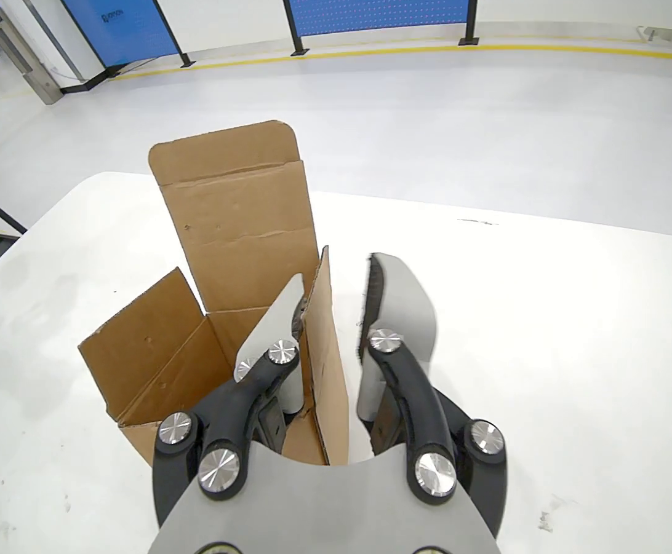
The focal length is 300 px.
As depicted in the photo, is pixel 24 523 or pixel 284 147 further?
pixel 24 523

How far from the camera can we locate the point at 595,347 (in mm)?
194

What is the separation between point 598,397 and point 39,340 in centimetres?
50.2

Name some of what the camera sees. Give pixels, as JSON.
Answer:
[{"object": "carton", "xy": [239, 250]}]

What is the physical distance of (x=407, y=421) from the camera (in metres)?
0.068

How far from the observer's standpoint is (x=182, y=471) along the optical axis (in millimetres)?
63

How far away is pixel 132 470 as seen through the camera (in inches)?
8.43

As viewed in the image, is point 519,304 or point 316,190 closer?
point 519,304

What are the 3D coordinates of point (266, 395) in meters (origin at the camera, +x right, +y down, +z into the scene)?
(-0.019, 0.031, 0.076)

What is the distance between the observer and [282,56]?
7.839 ft

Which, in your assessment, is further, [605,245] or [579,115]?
[579,115]

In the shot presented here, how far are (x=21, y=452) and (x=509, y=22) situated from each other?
2.819 m

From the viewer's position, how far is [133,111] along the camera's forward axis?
228.6cm

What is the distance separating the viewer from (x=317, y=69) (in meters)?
2.113

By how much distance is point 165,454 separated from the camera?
6.5 centimetres

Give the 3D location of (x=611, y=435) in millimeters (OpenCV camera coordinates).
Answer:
(165, 96, 165)

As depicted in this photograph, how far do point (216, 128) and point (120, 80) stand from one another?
215.5 centimetres

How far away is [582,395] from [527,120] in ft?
5.321
